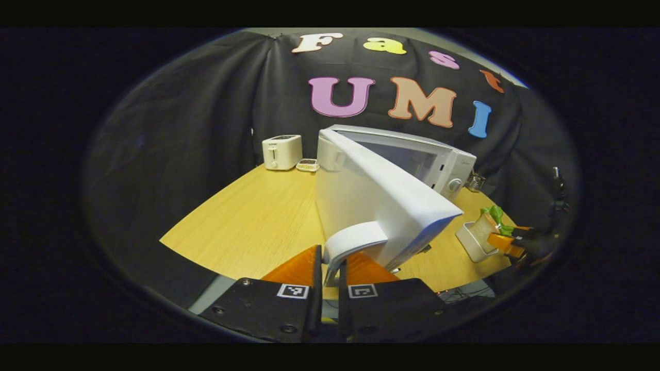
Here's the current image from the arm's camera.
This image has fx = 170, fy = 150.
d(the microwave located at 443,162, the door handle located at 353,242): 38.6 cm
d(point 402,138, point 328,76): 54.3 cm
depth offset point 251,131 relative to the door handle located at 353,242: 66.3 cm
